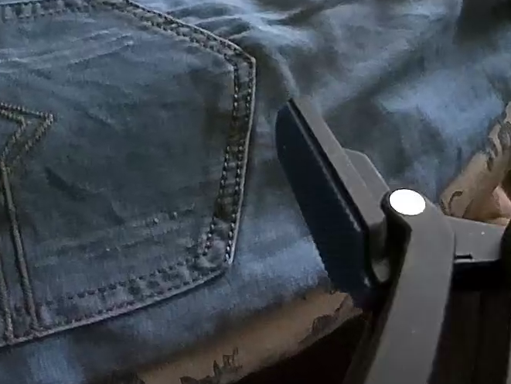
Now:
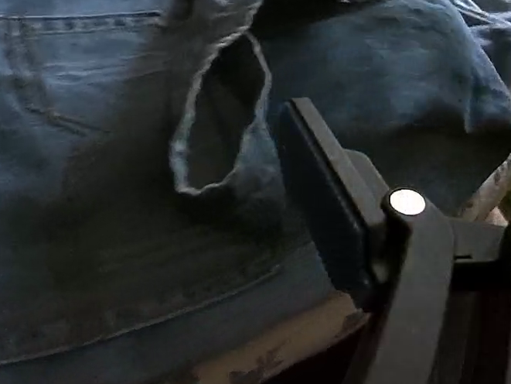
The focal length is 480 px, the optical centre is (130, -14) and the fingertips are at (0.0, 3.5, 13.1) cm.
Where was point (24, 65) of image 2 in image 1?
out of view
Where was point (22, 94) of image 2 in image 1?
out of view
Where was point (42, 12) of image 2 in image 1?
out of view
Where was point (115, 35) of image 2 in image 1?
[63, 17]
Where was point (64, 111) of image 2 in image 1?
[1, 99]
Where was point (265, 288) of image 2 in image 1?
[223, 282]
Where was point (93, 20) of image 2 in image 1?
[42, 4]
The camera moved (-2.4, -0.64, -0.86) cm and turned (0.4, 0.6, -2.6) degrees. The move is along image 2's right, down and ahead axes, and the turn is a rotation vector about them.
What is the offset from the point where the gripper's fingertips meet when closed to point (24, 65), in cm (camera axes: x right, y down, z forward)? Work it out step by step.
In image 1: out of view, so can't triangulate
Estimated depth ≈ 18.6 cm
Right of the camera = (x - centre x) × depth / focal length = (24 - 130) × 18.6 / 480 = -4.1 cm
Down from the camera = (y - centre y) × depth / focal length = (65 - (-14)) × 18.6 / 480 = 3.1 cm
Offset = (right, down, depth) - fingertips = (-4.1, 3.1, 18.6) - (0.0, 3.5, 13.1) = (-4.1, -0.4, 5.5) cm
Between the fingers? no
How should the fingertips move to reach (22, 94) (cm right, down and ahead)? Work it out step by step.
In image 1: out of view, so can't triangulate
Estimated depth ≈ 17.6 cm
Right of the camera ≈ -4.1 cm
Down from the camera ≈ 4.1 cm
Offset = (right, down, depth) - fingertips = (-4.1, 4.1, 17.6) - (0.0, 3.5, 13.1) = (-4.1, 0.6, 4.5) cm
Between the fingers? no
